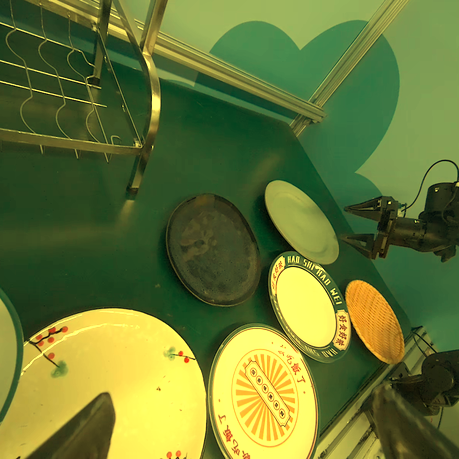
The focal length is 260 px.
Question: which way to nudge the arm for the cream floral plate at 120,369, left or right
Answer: left

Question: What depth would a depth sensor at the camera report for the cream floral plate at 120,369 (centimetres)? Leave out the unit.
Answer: 26.3

